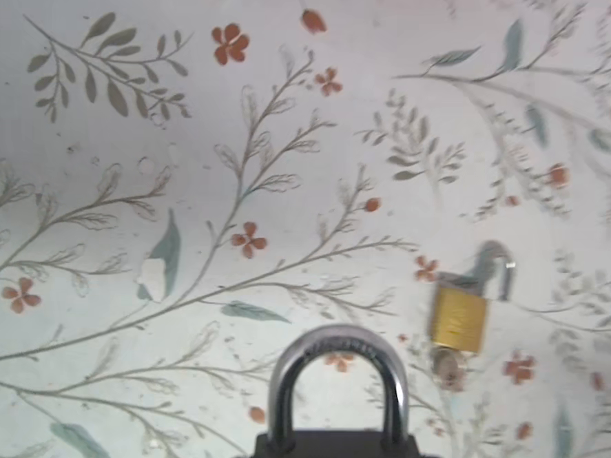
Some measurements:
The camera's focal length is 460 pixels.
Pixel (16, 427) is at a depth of 18.2 centimetres.
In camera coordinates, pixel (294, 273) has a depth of 20.4 centimetres.
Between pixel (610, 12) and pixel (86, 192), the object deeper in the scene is pixel (610, 12).
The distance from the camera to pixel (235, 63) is 20.1 centimetres.
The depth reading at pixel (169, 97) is 19.6 centimetres.
